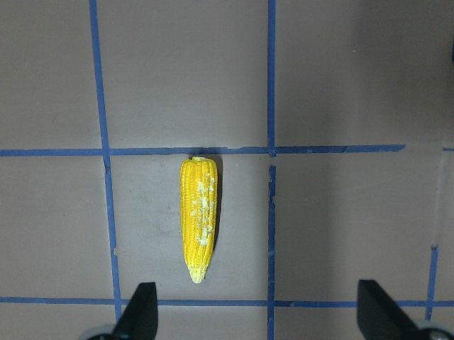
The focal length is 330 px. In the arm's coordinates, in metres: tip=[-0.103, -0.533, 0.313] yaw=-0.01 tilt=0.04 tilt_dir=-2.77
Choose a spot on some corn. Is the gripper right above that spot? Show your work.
Corn: pixel (199, 171)
Spot straight below the gripper: (246, 182)
Error right in the image ~ -0.062 m
Error up in the image ~ 0.022 m
Image right, in the arm's axes = (cos(yaw), sin(yaw)) = (cos(-0.01), sin(-0.01)) = (1.000, -0.010)
Image up, in the arm's axes = (-sin(yaw), cos(yaw)) = (0.010, 1.000)
Move = error right * image right + error up * image up = -0.062 * (1.000, -0.010) + 0.022 * (0.010, 1.000) = (-0.062, 0.023) m
New position = tip + move = (-0.103, -0.533) + (-0.062, 0.023) = (-0.165, -0.510) m
Length of the move = sqrt((-0.062)**2 + 0.023**2) = 0.066 m
Lined up (within 0.02 m)? 0.066 >= 0.02, so no
